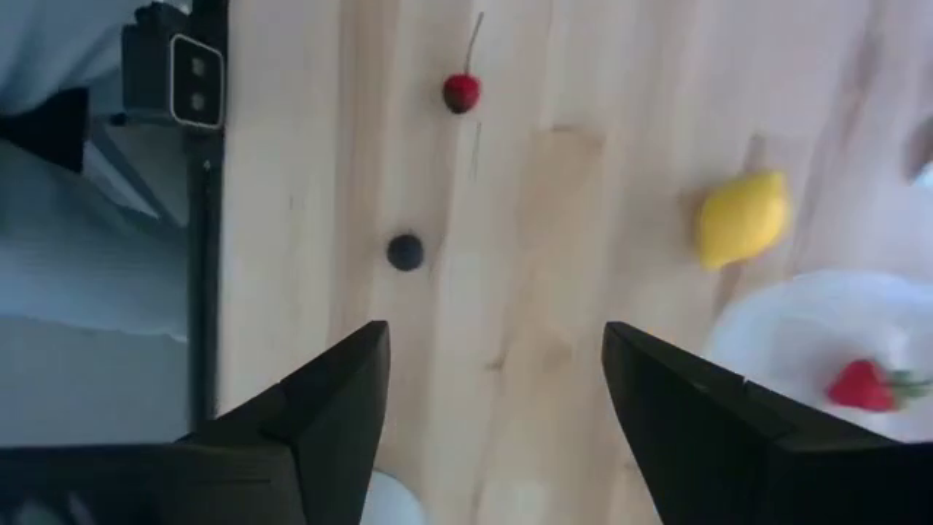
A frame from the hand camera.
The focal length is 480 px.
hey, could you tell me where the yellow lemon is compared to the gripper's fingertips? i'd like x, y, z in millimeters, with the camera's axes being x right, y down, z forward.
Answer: (145, -42, 151)
